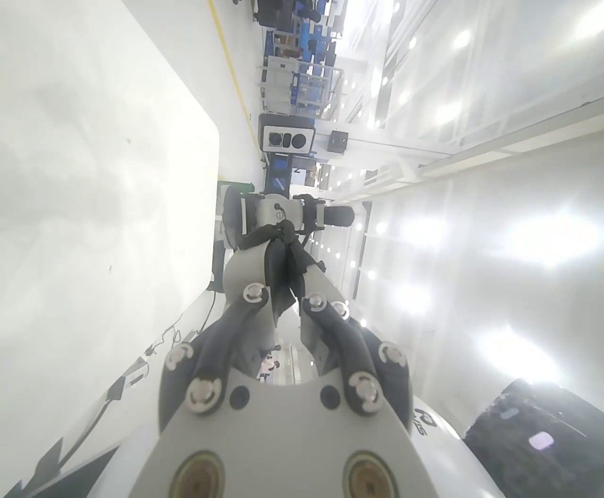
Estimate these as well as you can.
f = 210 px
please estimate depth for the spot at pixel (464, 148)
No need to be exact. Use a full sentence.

In this image, the depth of the spot at pixel (464, 148) is roughly 4.25 m.

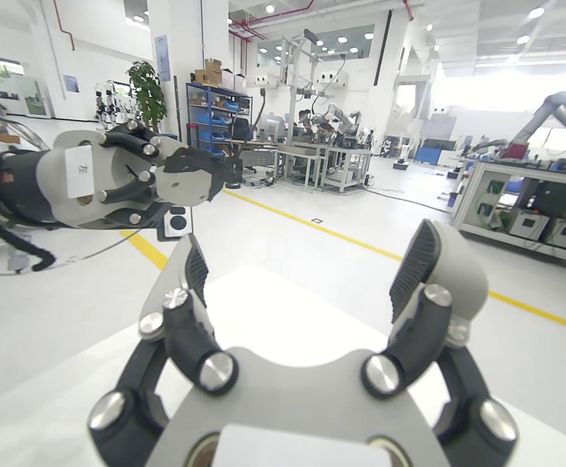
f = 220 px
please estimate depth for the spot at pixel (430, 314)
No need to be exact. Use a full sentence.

In this image, the depth of the spot at pixel (430, 314) is roughly 0.06 m.

